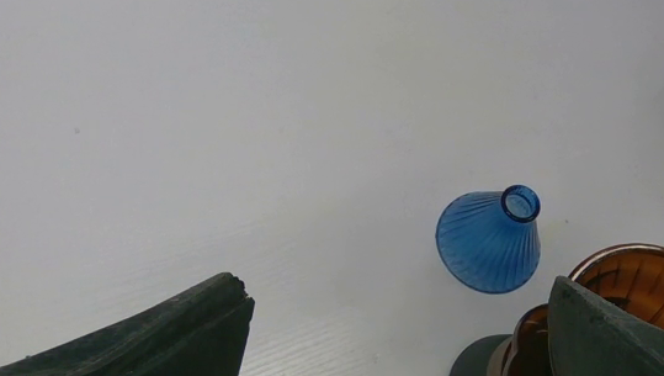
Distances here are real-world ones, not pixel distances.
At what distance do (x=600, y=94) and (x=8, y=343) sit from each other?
1.855 ft

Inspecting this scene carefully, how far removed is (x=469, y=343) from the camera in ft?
1.360

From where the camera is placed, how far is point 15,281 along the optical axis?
1.393 ft

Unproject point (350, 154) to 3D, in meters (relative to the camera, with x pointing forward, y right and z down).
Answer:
(0.486, 0.018, -0.029)

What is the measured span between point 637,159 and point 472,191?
0.184 m

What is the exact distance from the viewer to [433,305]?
42.7cm

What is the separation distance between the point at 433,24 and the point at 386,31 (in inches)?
2.06

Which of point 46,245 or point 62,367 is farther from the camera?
point 46,245

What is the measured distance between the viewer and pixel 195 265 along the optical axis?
43.5 cm

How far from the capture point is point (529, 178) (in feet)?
1.594

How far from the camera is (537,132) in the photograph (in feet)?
1.670

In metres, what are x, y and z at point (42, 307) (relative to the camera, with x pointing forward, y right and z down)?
(0.417, -0.208, 0.088)

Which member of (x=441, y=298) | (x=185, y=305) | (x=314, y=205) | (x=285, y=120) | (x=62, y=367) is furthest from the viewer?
(x=285, y=120)

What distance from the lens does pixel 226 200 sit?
0.461 meters

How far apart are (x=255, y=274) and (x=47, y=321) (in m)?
0.148

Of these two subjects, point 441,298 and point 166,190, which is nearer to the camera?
point 441,298

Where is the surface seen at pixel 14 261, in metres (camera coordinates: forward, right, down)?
(0.431, -0.233, 0.056)

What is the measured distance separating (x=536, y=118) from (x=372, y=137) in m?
0.169

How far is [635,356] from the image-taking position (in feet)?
0.262

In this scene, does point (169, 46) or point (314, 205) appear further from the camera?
point (169, 46)

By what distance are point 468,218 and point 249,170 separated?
191 millimetres

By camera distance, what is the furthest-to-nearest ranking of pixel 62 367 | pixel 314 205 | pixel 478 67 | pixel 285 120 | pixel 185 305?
pixel 478 67, pixel 285 120, pixel 314 205, pixel 185 305, pixel 62 367

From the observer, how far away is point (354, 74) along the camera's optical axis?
52.6 centimetres
